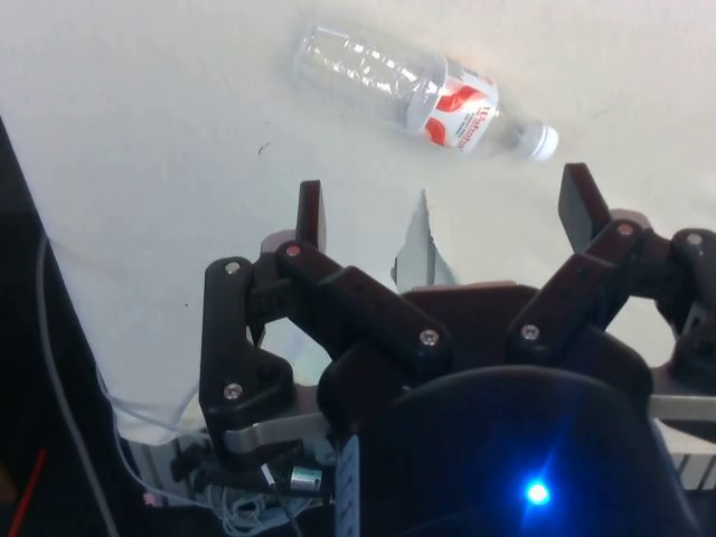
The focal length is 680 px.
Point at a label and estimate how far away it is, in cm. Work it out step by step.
Position in the image: (461, 116)
Edges: (450, 147), (476, 73)
Size in pixels = sqrt((476 - 450)**2 + (147 - 73)**2) = 78 px
Actual size ~ 6.0 cm
Depth = focal length * actual size / size in pixels = 680 * 6.0 / 78 = 52.3 cm
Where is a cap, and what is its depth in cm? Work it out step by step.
Position in the image: (540, 139)
Edges: (532, 159), (546, 124)
Size in pixels = sqrt((546 - 532)**2 + (159 - 124)**2) = 38 px
Actual size ~ 3.1 cm
Depth = focal length * actual size / size in pixels = 680 * 3.1 / 38 = 55.5 cm
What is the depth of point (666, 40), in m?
0.562
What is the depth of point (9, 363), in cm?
107.8
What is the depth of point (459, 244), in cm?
68.4
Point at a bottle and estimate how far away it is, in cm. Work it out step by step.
Position in the image: (411, 88)
Edges: (299, 48), (557, 143)
Size in pixels = sqrt((557 - 299)**2 + (143 - 48)**2) = 275 px
Actual size ~ 22.8 cm
Depth = focal length * actual size / size in pixels = 680 * 22.8 / 275 = 56.4 cm
